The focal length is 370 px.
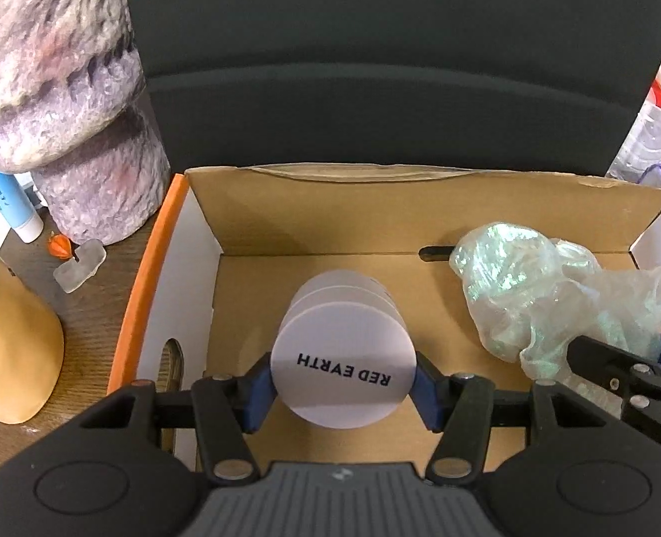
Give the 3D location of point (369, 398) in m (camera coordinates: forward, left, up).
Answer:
(0.126, -0.014, -0.046)

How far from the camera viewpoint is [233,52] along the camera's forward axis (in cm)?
13.1

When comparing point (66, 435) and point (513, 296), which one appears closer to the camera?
point (66, 435)

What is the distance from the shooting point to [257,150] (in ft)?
0.567

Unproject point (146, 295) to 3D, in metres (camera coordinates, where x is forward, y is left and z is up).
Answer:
(0.136, 0.074, -0.011)

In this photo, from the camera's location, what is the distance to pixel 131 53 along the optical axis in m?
0.175

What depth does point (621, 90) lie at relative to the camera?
0.420 feet

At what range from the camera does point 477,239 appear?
7.26 inches

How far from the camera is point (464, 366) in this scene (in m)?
0.185

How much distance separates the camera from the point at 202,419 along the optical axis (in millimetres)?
78

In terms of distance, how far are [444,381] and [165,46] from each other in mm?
166

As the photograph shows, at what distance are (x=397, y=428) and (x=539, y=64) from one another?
183 mm

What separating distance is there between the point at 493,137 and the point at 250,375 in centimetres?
15.2

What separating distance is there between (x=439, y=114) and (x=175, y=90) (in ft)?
0.394

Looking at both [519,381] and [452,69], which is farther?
[519,381]

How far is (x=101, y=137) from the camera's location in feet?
0.625

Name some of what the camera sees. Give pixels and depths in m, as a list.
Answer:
- wooden table [113,253]: 0.243 m

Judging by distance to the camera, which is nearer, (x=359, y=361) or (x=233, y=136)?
(x=359, y=361)
